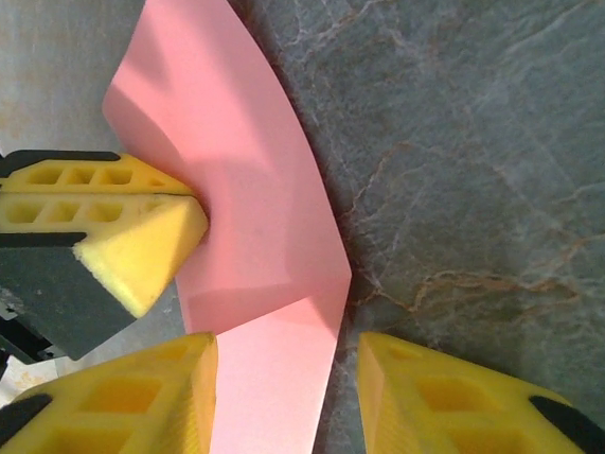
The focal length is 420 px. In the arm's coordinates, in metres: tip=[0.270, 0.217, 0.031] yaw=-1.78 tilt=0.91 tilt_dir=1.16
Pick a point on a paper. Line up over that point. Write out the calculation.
Paper: pixel (196, 103)
Spot straight below the gripper: (333, 329)
Gap right in the image ≈ -0.056 m
Gap up in the image ≈ 0.051 m
Image right, in the arm's axes = (cos(yaw), sin(yaw)) = (cos(-1.78), sin(-1.78)) = (-0.208, -0.978)
Image up, in the arm's axes = (-sin(yaw), cos(yaw)) = (0.978, -0.208)
Move = gap right × image right + gap up × image up = -0.056 × (-0.208, -0.978) + 0.051 × (0.978, -0.208) = (0.062, 0.044) m
Goal = tip + move = (0.270, 0.217) + (0.062, 0.044) = (0.332, 0.261) m
Length of the move = √(0.062² + 0.044²) = 0.076 m
Already lined up (within 0.02 m)? 0.076 ≥ 0.02, so no
